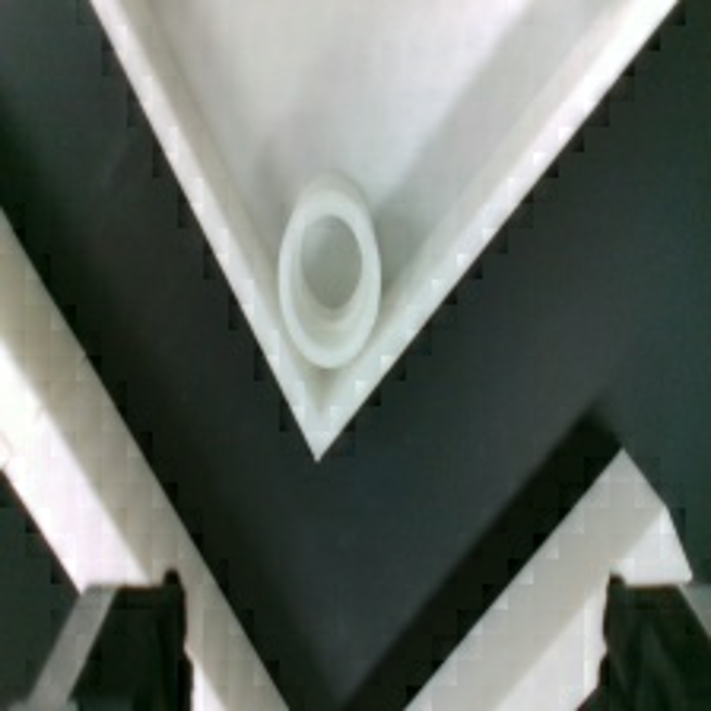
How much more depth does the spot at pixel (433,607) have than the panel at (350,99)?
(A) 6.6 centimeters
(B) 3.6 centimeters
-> (B)
